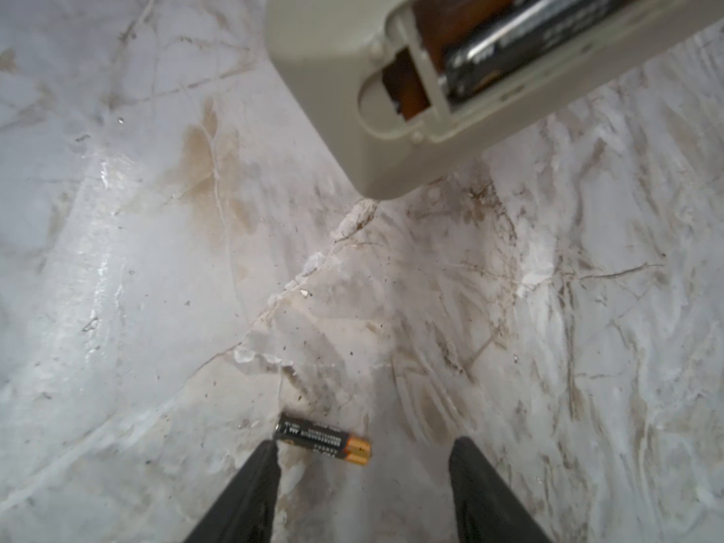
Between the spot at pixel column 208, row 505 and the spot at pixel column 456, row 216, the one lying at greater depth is the spot at pixel column 456, row 216.
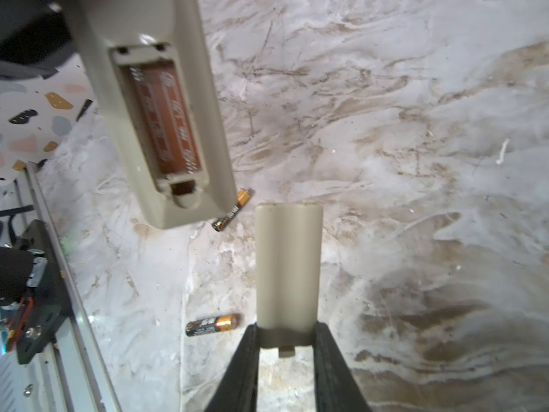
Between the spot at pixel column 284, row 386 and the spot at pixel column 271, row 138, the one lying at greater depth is the spot at pixel column 271, row 138.
